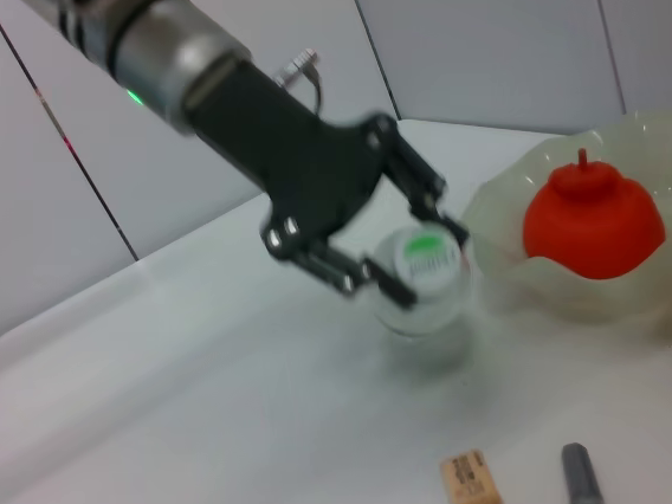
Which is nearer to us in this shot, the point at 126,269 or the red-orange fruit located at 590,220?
The red-orange fruit located at 590,220
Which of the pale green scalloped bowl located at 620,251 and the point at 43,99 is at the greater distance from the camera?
The point at 43,99
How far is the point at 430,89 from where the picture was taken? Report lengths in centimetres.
~90.0 cm
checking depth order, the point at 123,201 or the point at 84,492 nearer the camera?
The point at 84,492
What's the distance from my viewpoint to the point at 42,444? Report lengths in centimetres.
~57.3 cm
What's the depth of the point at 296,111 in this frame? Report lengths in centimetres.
~36.0 cm
